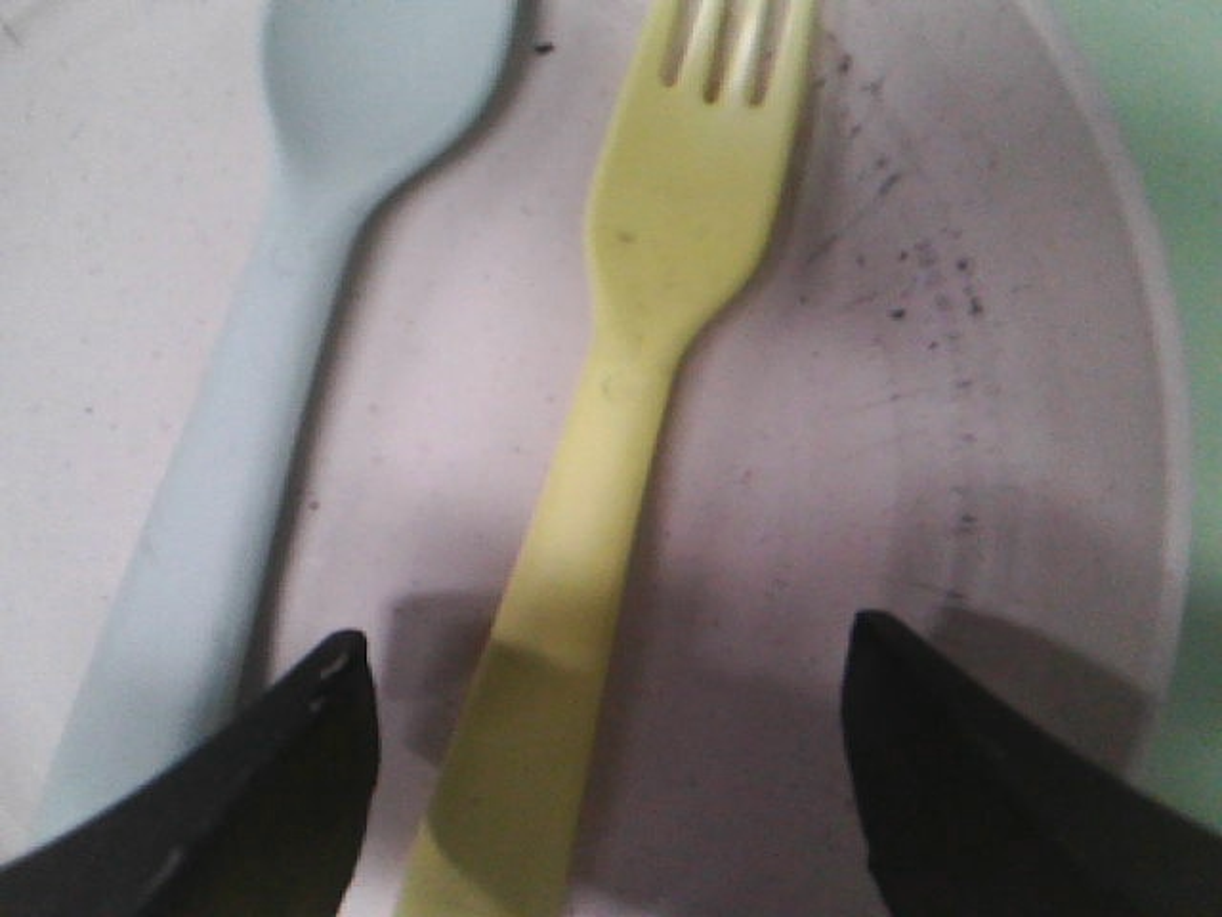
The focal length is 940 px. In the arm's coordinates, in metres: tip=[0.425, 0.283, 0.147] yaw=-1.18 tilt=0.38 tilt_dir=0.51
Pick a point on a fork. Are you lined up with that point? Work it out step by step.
Fork: at (690, 182)
Going straight down, the gripper lands at: (633, 667)
Offset right in the picture ≈ 0.008 m
Offset up in the picture ≈ 0.065 m
Picture right, in the arm's axes = (cos(yaw), sin(yaw)) = (cos(-1.18), sin(-1.18)) = (0.381, -0.925)
Picture up, in the arm's axes = (-sin(yaw), cos(yaw)) = (0.925, 0.381)
Move = offset right · picture right + offset up · picture up = 0.008 · (0.381, -0.925) + 0.065 · (0.925, 0.381) = (0.063, 0.017) m
Target = tip + move = (0.425, 0.283) + (0.063, 0.017) = (0.488, 0.300) m
Distance to move = √(0.063² + 0.017²) = 0.065 m
Lined up (within 0.02 m)? 0.065 ≥ 0.02, so no
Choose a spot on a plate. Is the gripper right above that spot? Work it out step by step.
Plate: at (927, 425)
Going straight down, the gripper lands at: (633, 667)
Offset right in the picture ≈ 0.040 m
Offset up in the picture ≈ 0.032 m
Picture right, in the arm's axes = (cos(yaw), sin(yaw)) = (cos(-1.18), sin(-1.18)) = (0.381, -0.925)
Picture up, in the arm's axes = (-sin(yaw), cos(yaw)) = (0.925, 0.381)
Move = offset right · picture right + offset up · picture up = 0.040 · (0.381, -0.925) + 0.032 · (0.925, 0.381) = (0.045, -0.025) m
Target = tip + move = (0.425, 0.283) + (0.045, -0.025) = (0.470, 0.258) m
Distance to move = √(0.045² + (-0.025)²) = 0.051 m
Lined up (within 0.02 m)? 0.051 ≥ 0.02, so no
